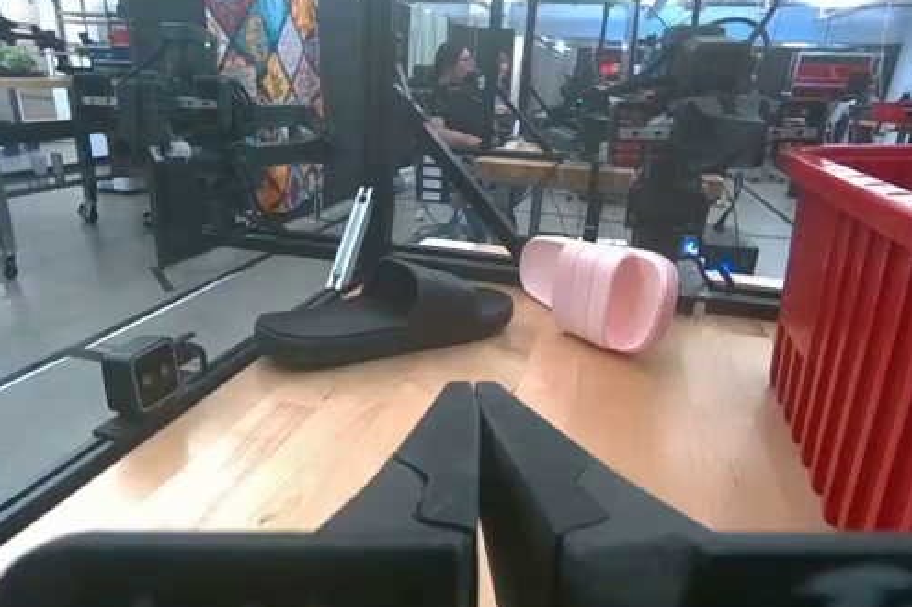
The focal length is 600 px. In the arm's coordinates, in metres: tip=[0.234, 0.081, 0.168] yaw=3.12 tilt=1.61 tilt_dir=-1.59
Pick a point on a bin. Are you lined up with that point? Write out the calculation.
Bin: at (890, 366)
Spot straight below the gripper: below the image
Gap right in the image: about 0.218 m
Gap up in the image: about 0.166 m
Image right, in the arm's axes = (cos(yaw), sin(yaw)) = (cos(3.12), sin(3.12)) = (-1.000, 0.022)
Image up, in the arm's axes = (-sin(yaw), cos(yaw)) = (-0.022, -1.000)
Move = gap right * image right + gap up * image up = 0.218 * (-1.000, 0.022) + 0.166 * (-0.022, -1.000) = (-0.222, -0.161) m
New position = tip + move = (0.234, 0.081) + (-0.222, -0.161) = (0.012, -0.080) m
Distance to move = sqrt((-0.222)^2 + (-0.161)^2) = 0.274 m
Lined up (within 0.02 m)? 0.274 >= 0.02, so no
